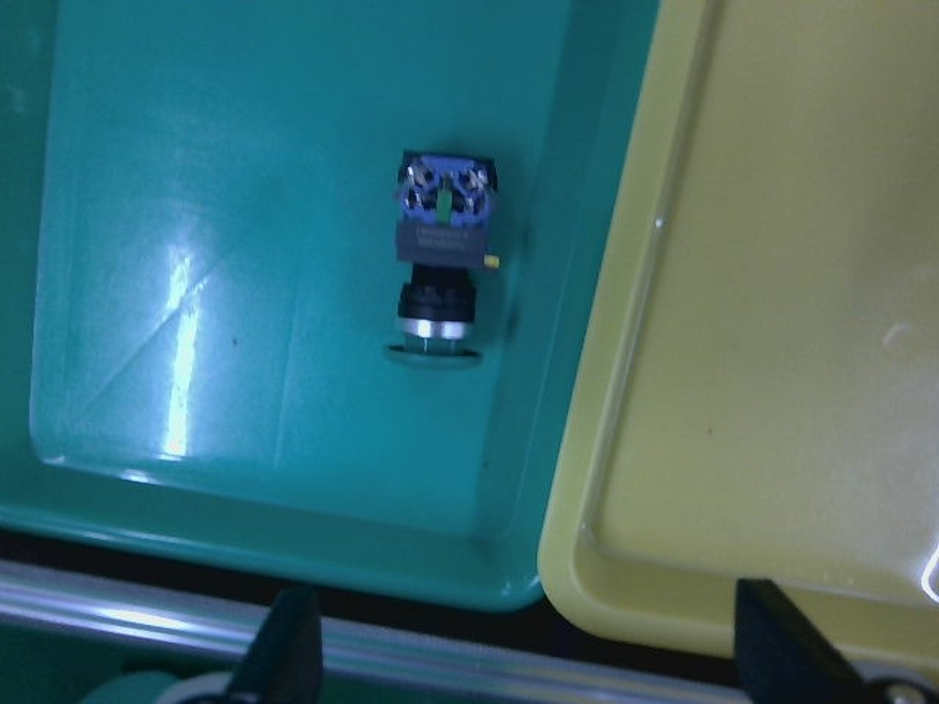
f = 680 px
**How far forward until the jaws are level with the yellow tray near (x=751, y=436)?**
12.5 cm.

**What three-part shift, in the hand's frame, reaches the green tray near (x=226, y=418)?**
11.5 cm left, then 1.6 cm up, then 12.8 cm forward.

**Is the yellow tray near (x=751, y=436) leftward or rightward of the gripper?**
Right.

